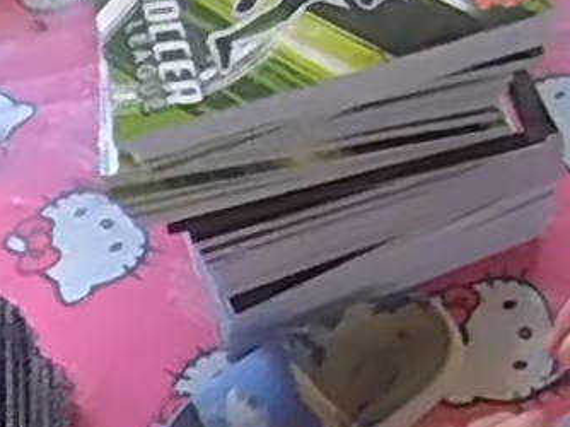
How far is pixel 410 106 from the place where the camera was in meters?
0.544

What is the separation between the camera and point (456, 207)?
62.4 cm

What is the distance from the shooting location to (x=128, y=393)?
2.193ft

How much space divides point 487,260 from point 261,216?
0.155 meters

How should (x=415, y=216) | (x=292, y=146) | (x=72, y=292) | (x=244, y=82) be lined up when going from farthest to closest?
(x=72, y=292) → (x=415, y=216) → (x=292, y=146) → (x=244, y=82)

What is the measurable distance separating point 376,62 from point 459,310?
0.210 meters

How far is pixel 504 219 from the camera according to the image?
646 mm

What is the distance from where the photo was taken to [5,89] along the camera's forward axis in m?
0.822

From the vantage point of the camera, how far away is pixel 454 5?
19.79 inches

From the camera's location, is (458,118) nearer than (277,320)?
Yes

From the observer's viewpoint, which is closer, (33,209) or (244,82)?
(244,82)

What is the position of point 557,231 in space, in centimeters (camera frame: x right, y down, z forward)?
(16.5, 1.2, 67.4)

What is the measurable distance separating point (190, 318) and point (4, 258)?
13.2 centimetres

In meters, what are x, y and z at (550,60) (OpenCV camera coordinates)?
(0.178, -0.102, 0.740)

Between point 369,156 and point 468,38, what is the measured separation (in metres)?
0.096

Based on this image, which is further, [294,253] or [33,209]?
[33,209]

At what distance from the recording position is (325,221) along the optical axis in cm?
59.6

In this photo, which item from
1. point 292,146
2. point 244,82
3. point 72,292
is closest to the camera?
point 244,82

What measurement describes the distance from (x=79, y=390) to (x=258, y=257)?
0.486 ft

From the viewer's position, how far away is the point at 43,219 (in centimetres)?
74.2

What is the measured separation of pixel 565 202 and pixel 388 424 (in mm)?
188

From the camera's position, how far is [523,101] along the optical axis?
59.9 centimetres

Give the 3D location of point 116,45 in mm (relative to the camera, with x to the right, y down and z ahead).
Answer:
(-76, -77, 525)
